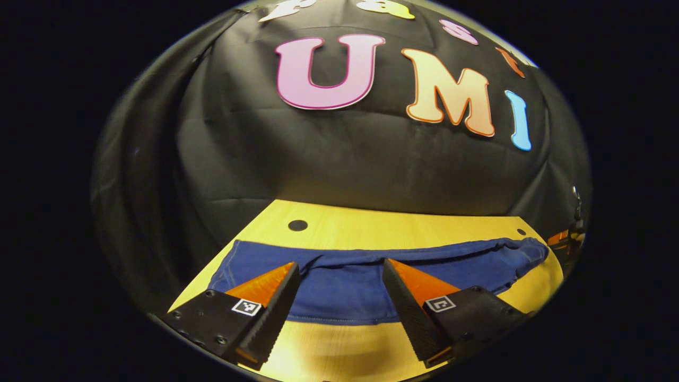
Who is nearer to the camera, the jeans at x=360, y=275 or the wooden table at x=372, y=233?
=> The jeans.
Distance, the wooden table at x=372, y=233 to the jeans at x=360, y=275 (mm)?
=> About 161 millimetres, straight-line.
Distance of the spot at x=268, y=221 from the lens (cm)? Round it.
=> That's 46 centimetres.
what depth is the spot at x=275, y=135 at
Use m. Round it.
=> About 0.46 metres.
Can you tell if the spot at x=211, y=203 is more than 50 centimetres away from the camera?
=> Yes
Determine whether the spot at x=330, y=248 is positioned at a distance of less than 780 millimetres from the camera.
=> Yes
